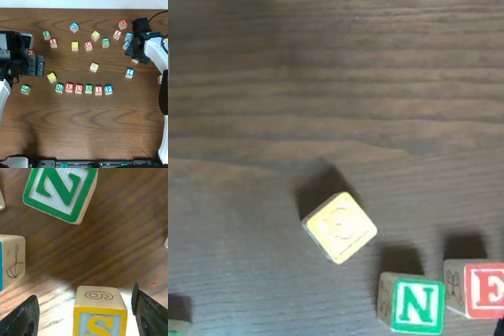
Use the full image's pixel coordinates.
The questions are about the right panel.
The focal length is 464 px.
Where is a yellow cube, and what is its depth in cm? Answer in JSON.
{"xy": [339, 227], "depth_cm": 26.0}
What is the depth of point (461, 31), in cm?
30.9
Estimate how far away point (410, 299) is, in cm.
25.7
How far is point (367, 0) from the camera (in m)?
0.308
